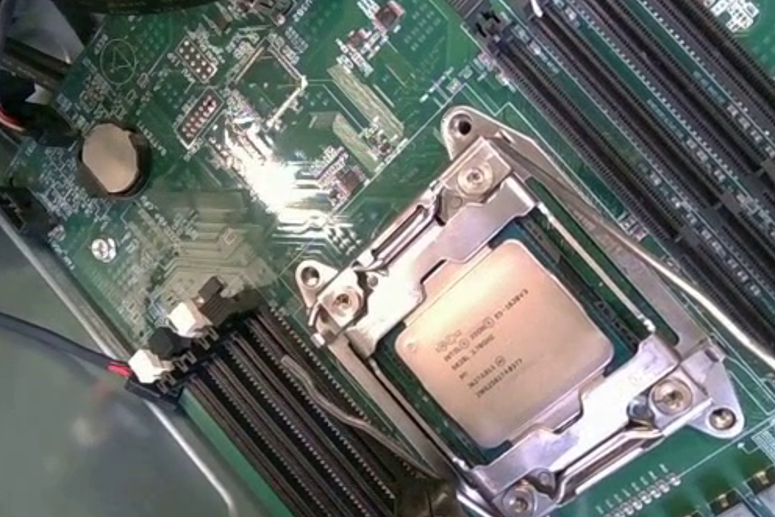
Q1. narrower than 0.85 inches, the cpu?
A1. No.

Q2. Who's farther from the camera here, the thin retention lever or the metal-framed socket?
A2. metal-framed socket

